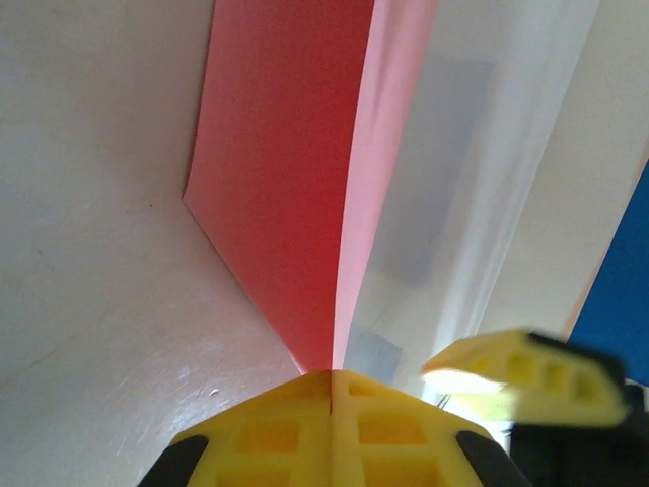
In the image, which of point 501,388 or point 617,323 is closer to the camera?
point 501,388

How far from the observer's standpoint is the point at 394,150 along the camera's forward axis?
0.163 m

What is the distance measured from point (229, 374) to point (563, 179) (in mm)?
629

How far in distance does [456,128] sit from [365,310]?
0.363ft

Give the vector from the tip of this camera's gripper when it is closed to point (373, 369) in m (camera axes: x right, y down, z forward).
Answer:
(0.028, 0.042, 0.149)

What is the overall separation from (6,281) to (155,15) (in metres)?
0.050

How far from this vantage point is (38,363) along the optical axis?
7.1cm

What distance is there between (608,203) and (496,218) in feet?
0.901

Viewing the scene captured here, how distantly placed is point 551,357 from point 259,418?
12.0 cm

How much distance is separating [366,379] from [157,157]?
2.42 inches

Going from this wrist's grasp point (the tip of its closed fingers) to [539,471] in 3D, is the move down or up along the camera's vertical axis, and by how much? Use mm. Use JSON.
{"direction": "down", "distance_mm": 61}

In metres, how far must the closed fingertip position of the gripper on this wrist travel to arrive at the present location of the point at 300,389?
0.015

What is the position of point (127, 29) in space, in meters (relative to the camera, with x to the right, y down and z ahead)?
(-0.032, -0.035, 0.064)

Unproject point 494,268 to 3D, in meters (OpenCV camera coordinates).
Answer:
(0.234, 0.035, 0.549)

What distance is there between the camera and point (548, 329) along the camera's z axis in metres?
0.637

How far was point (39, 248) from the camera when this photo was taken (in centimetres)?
6.4

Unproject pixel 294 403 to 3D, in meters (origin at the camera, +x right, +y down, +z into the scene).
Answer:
(-0.006, 0.030, 0.074)

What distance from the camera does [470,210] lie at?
309 millimetres

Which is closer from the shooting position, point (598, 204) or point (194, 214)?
point (194, 214)

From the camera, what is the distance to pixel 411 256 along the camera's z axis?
22.8cm

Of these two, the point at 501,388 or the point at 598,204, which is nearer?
the point at 501,388

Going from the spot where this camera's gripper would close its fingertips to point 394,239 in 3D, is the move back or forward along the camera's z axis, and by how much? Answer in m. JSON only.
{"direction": "forward", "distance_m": 0.104}

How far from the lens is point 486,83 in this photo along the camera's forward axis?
234 mm

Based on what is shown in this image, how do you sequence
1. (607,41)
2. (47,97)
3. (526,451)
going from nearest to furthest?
(47,97) < (526,451) < (607,41)

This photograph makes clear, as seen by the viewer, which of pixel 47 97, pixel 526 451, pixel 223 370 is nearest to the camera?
pixel 47 97

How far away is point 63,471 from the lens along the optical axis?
0.083 meters

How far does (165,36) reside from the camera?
0.228 feet
